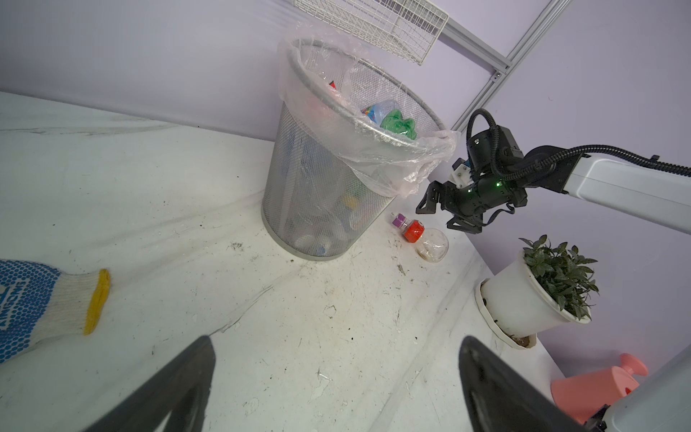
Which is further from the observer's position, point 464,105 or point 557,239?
point 464,105

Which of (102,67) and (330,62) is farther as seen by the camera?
(102,67)

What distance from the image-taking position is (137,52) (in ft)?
1.514

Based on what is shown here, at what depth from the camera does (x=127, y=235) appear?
0.358 m

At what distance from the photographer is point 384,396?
0.372 m

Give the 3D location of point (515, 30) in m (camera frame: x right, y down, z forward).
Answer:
(0.494, -0.474, 0.677)

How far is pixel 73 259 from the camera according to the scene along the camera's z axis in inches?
12.35

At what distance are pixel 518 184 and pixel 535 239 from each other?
40.9cm

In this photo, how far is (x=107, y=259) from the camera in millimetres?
330

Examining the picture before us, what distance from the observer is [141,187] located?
414mm

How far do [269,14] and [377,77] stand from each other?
0.816 ft

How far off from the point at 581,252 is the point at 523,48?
555mm

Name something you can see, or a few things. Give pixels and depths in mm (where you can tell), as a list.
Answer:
- potted plant (538, 295): 489 mm
- bag-lined mesh bin (317, 194)

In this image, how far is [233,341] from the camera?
33.2 centimetres

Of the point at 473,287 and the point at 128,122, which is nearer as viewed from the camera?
the point at 128,122

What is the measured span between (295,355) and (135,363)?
0.189m

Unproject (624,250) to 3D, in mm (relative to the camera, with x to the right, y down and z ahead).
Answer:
(647, 82, 550)

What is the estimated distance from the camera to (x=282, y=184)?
0.386m
